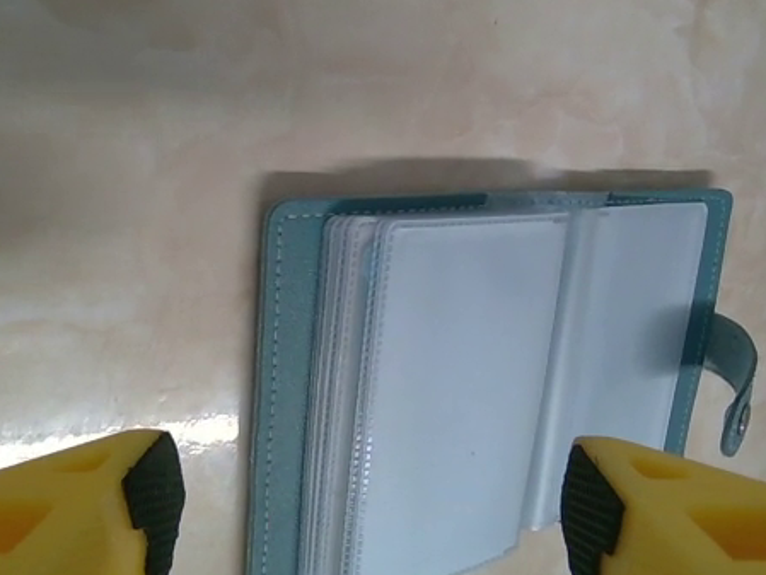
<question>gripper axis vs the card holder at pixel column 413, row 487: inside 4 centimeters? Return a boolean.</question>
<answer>False</answer>
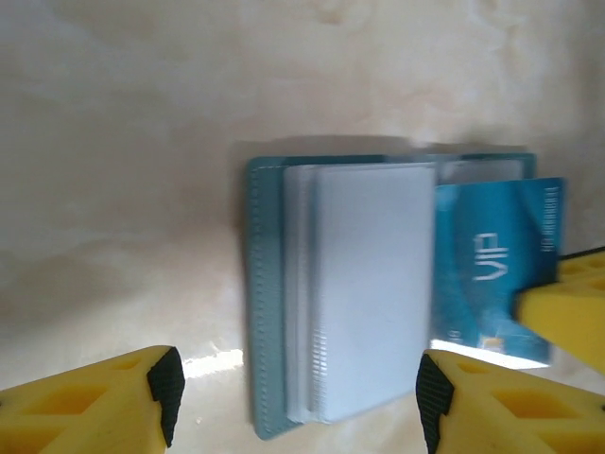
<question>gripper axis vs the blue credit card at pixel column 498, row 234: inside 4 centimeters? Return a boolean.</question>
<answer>False</answer>
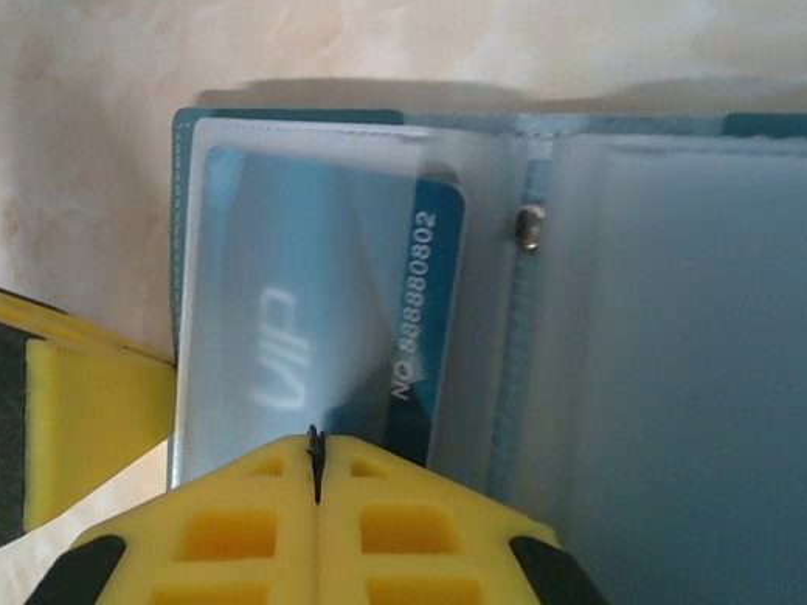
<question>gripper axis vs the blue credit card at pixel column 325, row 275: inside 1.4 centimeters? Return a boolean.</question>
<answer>False</answer>
